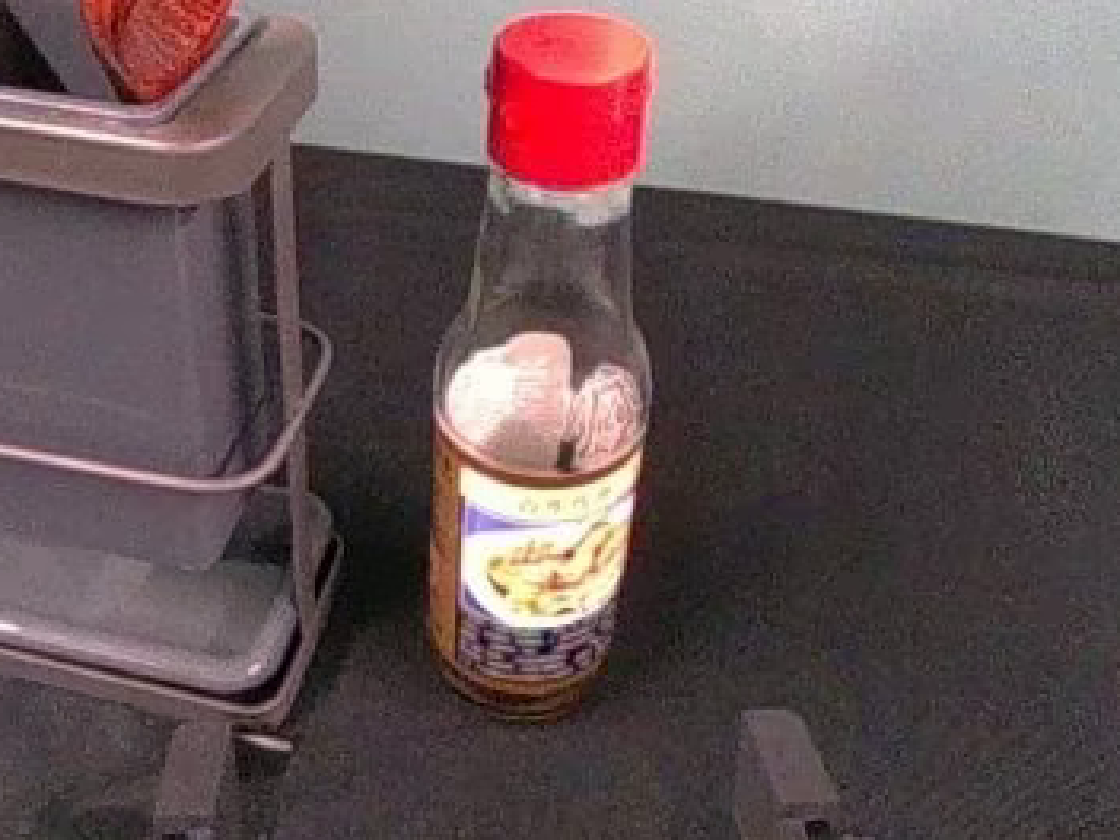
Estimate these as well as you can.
the red cap at (571, 71) - width (centimetres)	2.7
distance camera to the red cap at (571, 71) (centimetres)	21.4
